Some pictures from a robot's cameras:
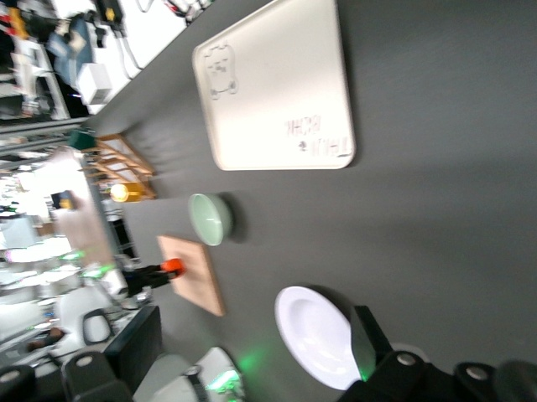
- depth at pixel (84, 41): 1176 mm
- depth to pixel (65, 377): 98 mm
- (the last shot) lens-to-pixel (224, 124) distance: 700 mm
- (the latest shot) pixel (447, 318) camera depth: 449 mm
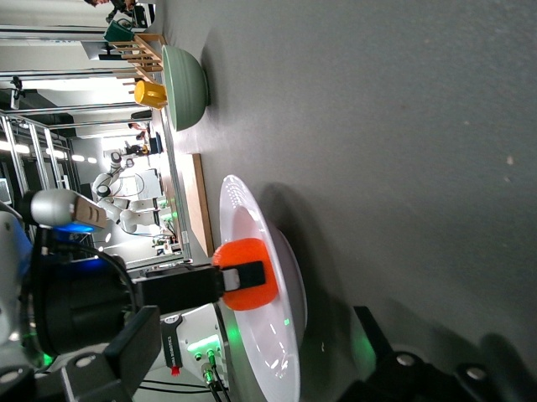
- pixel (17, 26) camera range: 1180 mm
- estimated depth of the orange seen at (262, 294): 281 mm
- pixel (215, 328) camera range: 825 mm
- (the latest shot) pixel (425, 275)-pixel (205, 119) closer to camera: Pixel (425, 275)
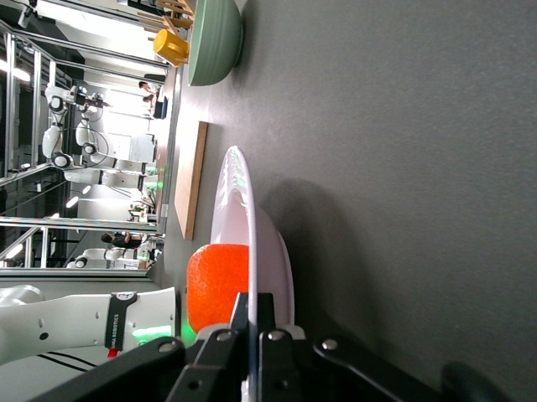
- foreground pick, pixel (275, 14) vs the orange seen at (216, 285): The orange seen at (216, 285)
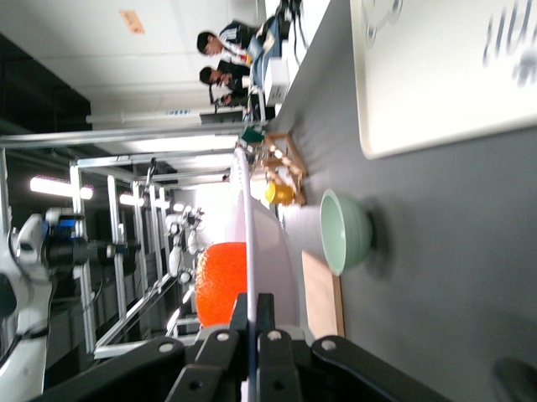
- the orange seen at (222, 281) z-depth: 201 mm
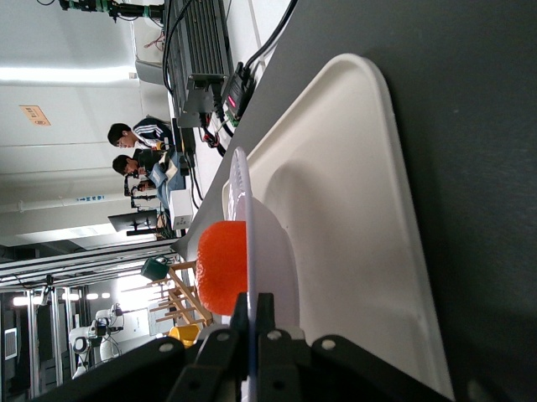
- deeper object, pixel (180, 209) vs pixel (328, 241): Pixel (180, 209)
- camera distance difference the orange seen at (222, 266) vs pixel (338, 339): 92 mm
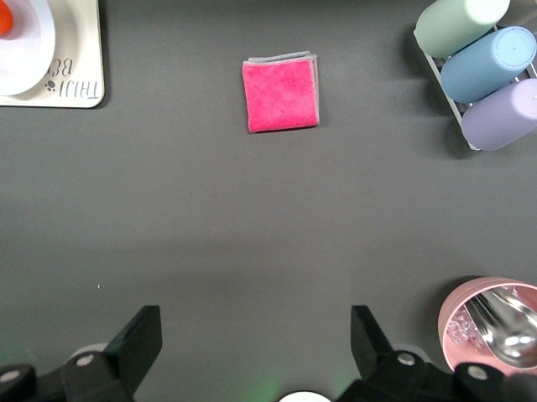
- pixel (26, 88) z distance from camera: 597 mm
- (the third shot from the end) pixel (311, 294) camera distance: 933 mm
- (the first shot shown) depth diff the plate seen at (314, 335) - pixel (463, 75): 337 mm
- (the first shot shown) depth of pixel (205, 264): 982 mm
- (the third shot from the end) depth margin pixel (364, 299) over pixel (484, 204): 294 mm
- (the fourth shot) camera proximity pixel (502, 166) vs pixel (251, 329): Pixel (251, 329)
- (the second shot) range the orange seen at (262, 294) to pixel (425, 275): 166 mm
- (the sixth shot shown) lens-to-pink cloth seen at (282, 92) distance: 543 mm
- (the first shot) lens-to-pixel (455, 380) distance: 98 mm
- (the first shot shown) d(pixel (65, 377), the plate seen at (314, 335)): 647 mm
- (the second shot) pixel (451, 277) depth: 127 mm
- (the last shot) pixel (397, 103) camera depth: 545 mm
